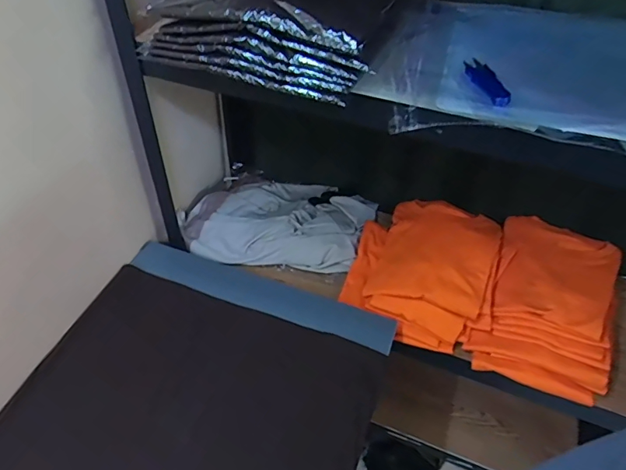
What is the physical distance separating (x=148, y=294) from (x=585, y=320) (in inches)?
28.95

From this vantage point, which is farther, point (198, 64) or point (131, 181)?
point (131, 181)

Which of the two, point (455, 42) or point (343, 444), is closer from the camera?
point (455, 42)

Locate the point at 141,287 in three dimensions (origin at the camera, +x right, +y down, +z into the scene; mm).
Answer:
(-313, 96, 837)

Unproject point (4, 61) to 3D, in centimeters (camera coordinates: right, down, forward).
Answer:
(-44.5, -24.9, 64.8)

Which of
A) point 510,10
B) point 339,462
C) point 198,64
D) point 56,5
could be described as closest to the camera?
point 198,64

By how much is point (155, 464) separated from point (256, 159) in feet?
2.28

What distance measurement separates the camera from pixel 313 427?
2.633ft

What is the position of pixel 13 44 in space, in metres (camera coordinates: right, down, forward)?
(-0.427, -0.271, 0.641)

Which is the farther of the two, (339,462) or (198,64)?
(339,462)

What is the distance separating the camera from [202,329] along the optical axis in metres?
0.81

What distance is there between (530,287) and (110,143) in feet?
2.47

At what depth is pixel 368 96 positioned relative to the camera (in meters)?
0.53

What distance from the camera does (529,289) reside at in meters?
0.83

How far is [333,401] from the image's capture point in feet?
2.65

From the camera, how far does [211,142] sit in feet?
3.55

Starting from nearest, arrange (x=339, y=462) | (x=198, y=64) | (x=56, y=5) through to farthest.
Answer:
(x=198, y=64) → (x=56, y=5) → (x=339, y=462)

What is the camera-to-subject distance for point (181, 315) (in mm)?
816

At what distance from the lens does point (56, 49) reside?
2.154 ft

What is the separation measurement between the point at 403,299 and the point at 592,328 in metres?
0.29

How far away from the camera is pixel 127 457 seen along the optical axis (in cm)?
73.1

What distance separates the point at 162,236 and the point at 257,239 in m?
0.20

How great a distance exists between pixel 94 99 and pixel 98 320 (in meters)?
0.37
